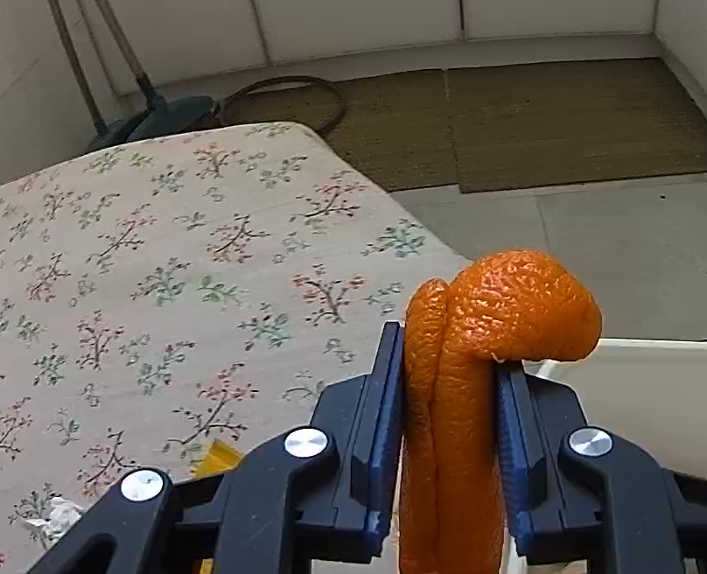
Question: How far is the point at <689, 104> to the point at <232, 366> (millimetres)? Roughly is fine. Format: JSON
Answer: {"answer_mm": 956}

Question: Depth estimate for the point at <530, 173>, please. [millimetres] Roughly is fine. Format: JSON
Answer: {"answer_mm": 818}

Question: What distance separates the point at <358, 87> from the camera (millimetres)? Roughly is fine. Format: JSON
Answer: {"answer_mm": 1080}

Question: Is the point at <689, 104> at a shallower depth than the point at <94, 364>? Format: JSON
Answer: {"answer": false}

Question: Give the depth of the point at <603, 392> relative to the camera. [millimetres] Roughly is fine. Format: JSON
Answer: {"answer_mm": 331}

